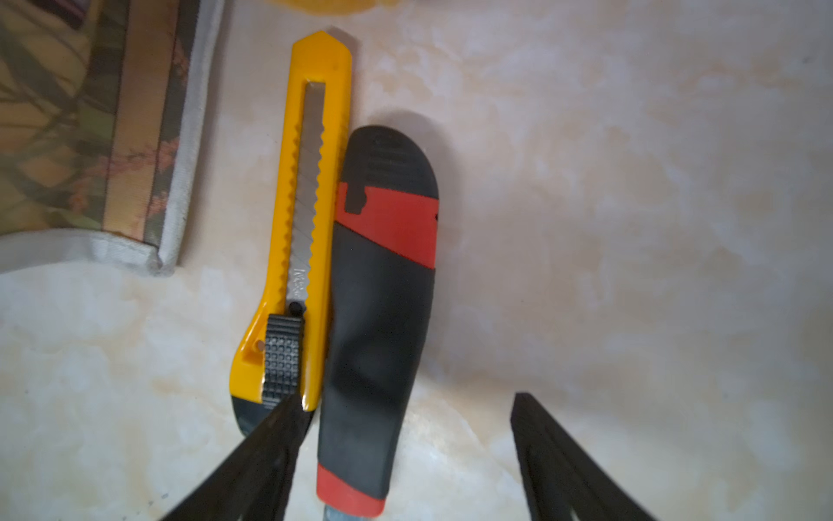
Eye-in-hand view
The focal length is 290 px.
What offset, measured in the gripper's frame, separates the fingertips from the red-and-black rubber-gripped knife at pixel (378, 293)? Give it in inches. Answer in a sentence.

To bring the fingertips to the red-and-black rubber-gripped knife, the gripper must move 0.4 in to the left, 1.1 in up and 1.0 in forward.

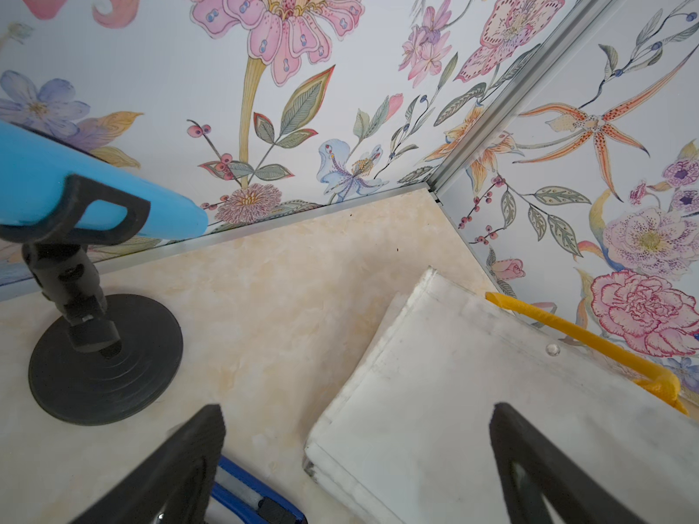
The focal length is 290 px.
What offset, measured in the gripper's frame, separates the fingertips from the blue cylinder at pixel (33, 181)? Give it in inches. Answer in a sentence.

To bring the fingertips to the blue cylinder at pixel (33, 181), the gripper must move 4.6 in to the left, 2.5 in up and 1.7 in forward.

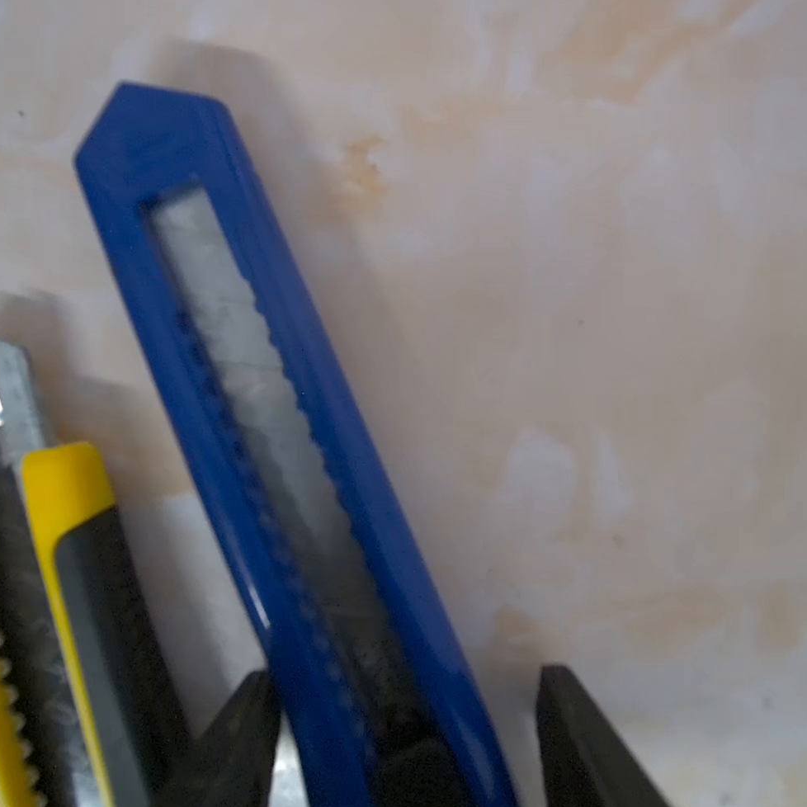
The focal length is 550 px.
What offset, measured in the gripper's frame, separates the fingertips from the blue knife at pixel (267, 399)? Give it in inches. Answer in a sentence.

To bring the fingertips to the blue knife at pixel (267, 399), the gripper must move 0.9 in to the left, 1.8 in up and 0.7 in forward.

